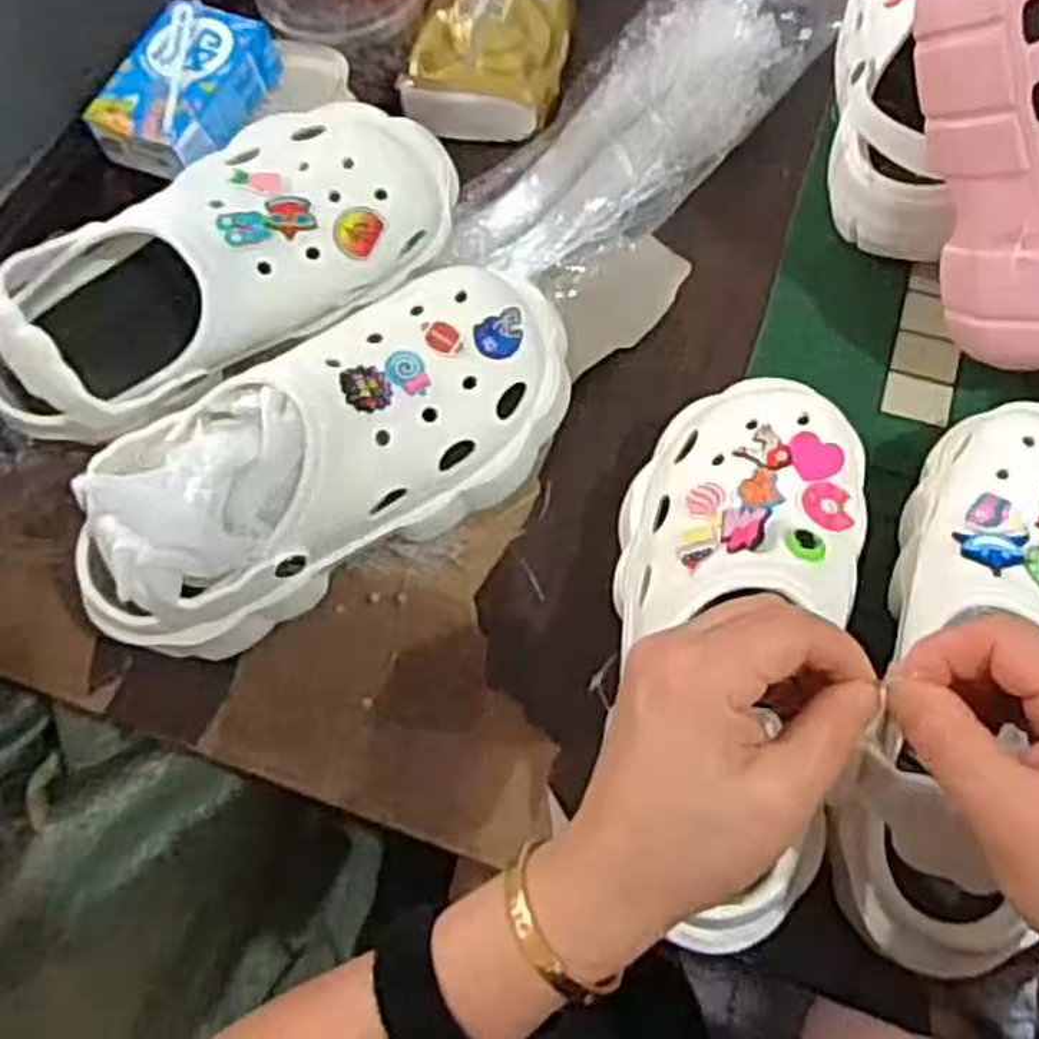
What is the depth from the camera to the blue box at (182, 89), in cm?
61.0
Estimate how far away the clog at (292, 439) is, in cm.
50.2
